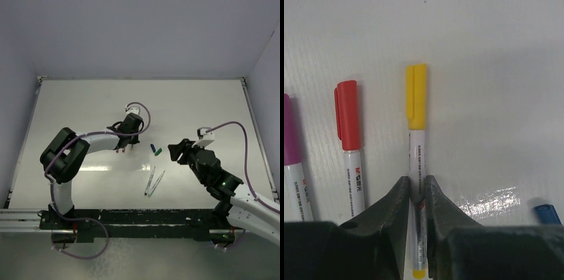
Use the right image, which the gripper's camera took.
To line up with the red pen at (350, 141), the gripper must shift left.
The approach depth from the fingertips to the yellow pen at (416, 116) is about 17 millimetres.
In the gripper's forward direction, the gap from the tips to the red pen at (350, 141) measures 11 millimetres.
